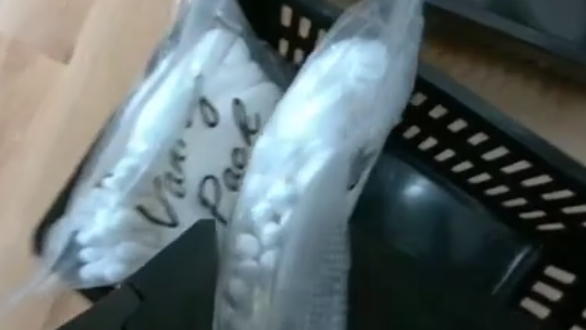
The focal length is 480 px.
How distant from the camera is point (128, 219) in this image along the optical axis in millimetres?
116

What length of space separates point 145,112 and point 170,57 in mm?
17

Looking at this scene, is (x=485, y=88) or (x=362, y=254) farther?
(x=485, y=88)

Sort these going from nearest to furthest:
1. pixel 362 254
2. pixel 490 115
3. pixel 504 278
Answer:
pixel 362 254 < pixel 490 115 < pixel 504 278

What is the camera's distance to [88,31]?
0.195 m

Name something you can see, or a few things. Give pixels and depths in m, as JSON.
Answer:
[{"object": "white crinkly packet", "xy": [290, 235], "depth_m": 0.094}]

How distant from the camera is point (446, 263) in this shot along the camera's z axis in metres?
0.187

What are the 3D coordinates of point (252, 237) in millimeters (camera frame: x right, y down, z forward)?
(-8, 14, 96)

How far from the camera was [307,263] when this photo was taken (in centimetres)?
9.4

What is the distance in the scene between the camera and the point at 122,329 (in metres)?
0.058

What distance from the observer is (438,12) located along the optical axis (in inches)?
5.73

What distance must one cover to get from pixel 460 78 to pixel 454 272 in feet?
0.239

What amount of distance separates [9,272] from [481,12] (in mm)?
203

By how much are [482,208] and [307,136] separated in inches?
4.41

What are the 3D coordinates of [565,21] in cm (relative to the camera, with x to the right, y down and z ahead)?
(9.9, -5.3, 18.8)

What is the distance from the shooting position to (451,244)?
188 mm

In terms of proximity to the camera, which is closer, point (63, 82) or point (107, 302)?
point (107, 302)

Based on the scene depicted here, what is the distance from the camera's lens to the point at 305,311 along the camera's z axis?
0.311 feet
